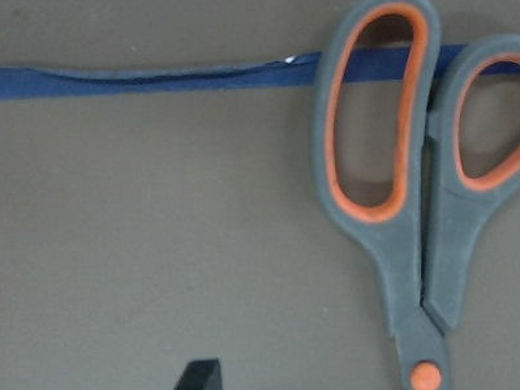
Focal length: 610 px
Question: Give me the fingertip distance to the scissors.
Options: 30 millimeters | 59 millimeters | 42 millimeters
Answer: 42 millimeters

